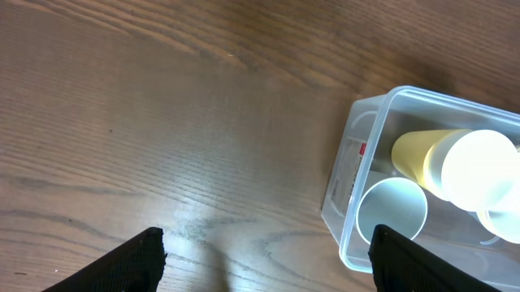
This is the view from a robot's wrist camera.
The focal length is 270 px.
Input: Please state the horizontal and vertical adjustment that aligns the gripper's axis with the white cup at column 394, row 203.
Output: right 5.9 in and down 4.6 in
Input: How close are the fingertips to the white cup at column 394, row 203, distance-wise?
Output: 10.0 in
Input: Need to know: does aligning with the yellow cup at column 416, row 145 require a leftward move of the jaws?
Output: no
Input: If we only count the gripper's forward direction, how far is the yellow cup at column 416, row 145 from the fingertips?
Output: 7.6 in
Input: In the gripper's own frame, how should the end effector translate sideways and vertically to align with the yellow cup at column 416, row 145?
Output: right 6.8 in and down 2.2 in
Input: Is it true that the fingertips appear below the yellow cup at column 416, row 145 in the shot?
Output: yes
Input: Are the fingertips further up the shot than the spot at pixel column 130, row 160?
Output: no
